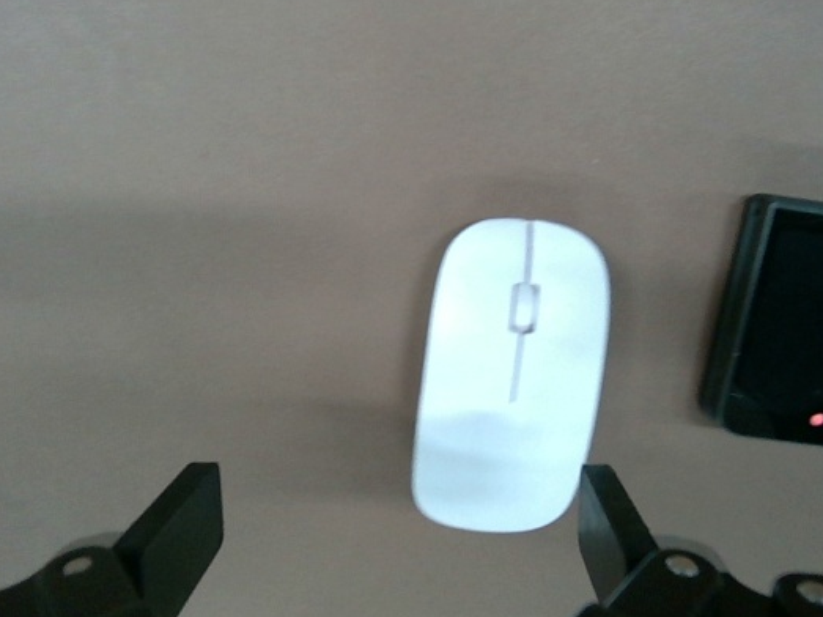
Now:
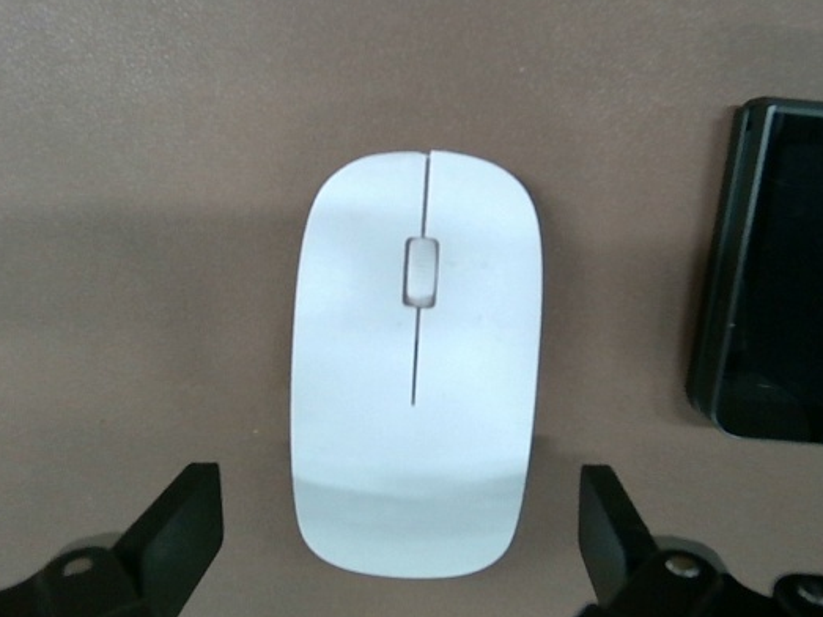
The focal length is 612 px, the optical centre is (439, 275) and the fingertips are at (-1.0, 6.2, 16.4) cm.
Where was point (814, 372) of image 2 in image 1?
[792, 390]
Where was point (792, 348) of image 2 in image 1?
[777, 373]
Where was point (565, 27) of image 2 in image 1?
[630, 132]
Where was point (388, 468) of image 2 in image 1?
[487, 447]
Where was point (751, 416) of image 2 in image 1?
[746, 420]
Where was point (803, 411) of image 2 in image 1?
[782, 418]
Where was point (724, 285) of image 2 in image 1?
[731, 326]
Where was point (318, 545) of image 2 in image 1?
[425, 504]
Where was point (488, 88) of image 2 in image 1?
[572, 173]
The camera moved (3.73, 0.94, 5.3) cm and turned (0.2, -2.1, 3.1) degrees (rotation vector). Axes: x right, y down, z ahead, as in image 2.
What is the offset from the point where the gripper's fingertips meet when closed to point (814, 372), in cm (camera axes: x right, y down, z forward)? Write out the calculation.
Same point in image 1: (792, 390)
Lens distortion: small
Corrected for the turn = (792, 390) rotated by (-0.2, 2.1, -3.1) degrees = (829, 374)
Disparity in x = 829 - 814 = 15 px
Pixels from centre = 829 - 439 = 390 px
Depth = (focal length * move right - pixels from centre * move ahead) / disparity = (612 * 3.73 - 390 * 5.3) / 15 = (2282.76 - 2067) / 15 = 215.76 / 15 = 14.4 cm
Right of the camera = (x - centre x) * depth / focal length = (814 - 439) * 14.4 / 612 = 8.8 cm
Down from the camera = (y - centre y) * depth / focal length = (372 - 275) * 14.4 / 612 = 2.3 cm
Offset = (right, down, depth) - fingertips = (8.8, 2.3, 14.4) - (-1.0, 6.2, 16.4) = (9.8, -3.9, -2.0) cm
Between the fingers? no
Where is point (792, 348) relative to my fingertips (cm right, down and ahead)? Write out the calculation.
Same point in image 1: (777, 373)
Lens distortion: small
Corrected for the turn = (777, 373) rotated by (-0.2, 2.1, -3.1) degrees = (812, 358)
Disparity in x = 812 - 792 = 20 px
Pixels from centre = 812 - 439 = 373 px
Depth = (focal length * move right - pixels from centre * move ahead) / disparity = (612 * 3.73 - 373 * 5.3) / 20 = (2282.76 - 1976.9) / 20 = 305.86 / 20 = 15.3 cm
Right of the camera = (x - centre x) * depth / focal length = (792 - 439) * 15.3 / 612 = 8.8 cm
Down from the camera = (y - centre y) * depth / focal length = (348 - 275) * 15.3 / 612 = 1.8 cm
Offset = (right, down, depth) - fingertips = (8.8, 1.8, 15.3) - (-1.0, 6.2, 16.4) = (9.8, -4.4, -1.1) cm
Between the fingers? no
